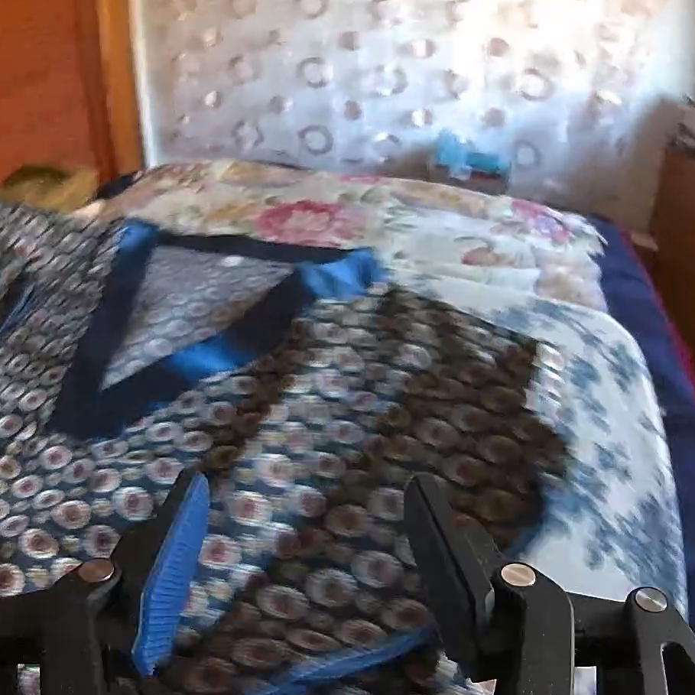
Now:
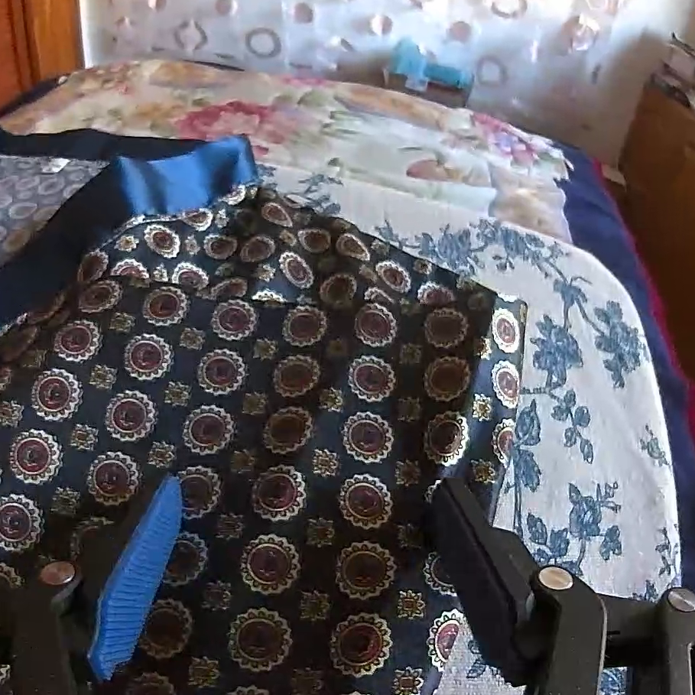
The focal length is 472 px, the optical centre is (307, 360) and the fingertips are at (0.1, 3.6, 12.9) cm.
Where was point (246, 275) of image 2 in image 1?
[397, 338]
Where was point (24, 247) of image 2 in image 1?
[235, 319]
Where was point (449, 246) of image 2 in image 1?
[511, 316]
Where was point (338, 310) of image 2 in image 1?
[450, 358]
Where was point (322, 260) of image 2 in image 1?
[440, 329]
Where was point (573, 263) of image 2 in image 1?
[596, 323]
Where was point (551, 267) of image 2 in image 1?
[580, 327]
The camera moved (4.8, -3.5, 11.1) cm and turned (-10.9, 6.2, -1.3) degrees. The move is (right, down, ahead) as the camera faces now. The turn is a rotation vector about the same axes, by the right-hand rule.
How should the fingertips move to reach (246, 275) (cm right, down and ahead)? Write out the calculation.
Match in image 1: (397, 338)
Lens distortion: small
Corrected for the turn = (397, 338) rotated by (10.9, -6.2, 1.3) degrees = (348, 249)
Disparity in x = 348 − 246 = 102 px
Pixels from centre = 348 − 307 = 41 px
Depth = (focal length × move right − pixels from centre × move ahead) / disparity = (472 × 4.8 − 41 × 11.1) / 102 = (2265.6 − 455.1) / 102 = 1810.5 / 102 = 17.8 cm
Right of the camera = (x − centre x) × depth / focal length = (246 − 307) × 17.8 / 472 = -2.3 cm
Down from the camera = (y − centre y) × depth / focal length = (275 − 360) × 17.8 / 472 = -3.2 cm
Offset = (right, down, depth) − fingertips = (-2.3, -3.2, 17.8) − (0.1, 3.6, 12.9) = (-2.4, -6.8, 4.9) cm
Would closing now pinch that exact spot? no
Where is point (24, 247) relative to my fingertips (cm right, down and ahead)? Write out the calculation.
Match in image 1: (235, 319)
Lens distortion: too large to triangulate
Depth ≈ 17.7 cm
Right of the camera ≈ -12.5 cm
Down from the camera ≈ -5.0 cm
Offset = (right, down, depth) − fingertips = (-12.5, -5.0, 17.7) − (0.1, 3.6, 12.9) = (-12.6, -8.6, 4.8) cm
Would closing now pinch that exact spot? no
